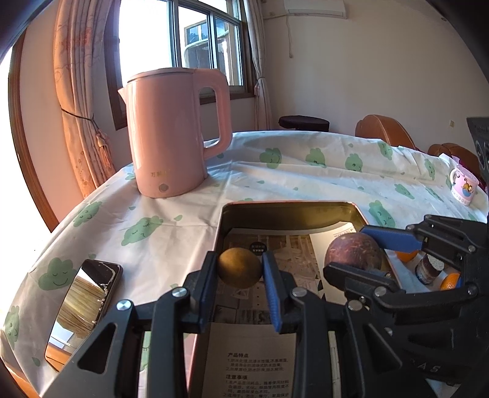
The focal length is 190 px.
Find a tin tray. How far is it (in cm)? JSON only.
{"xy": [287, 211], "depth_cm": 20.0}
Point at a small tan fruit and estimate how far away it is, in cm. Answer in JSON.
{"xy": [239, 267], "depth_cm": 10.3}
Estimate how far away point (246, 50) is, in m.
1.622
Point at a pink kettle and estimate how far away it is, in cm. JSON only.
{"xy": [174, 135], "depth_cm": 26.4}
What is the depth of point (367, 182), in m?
0.310
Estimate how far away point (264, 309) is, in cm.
14.2
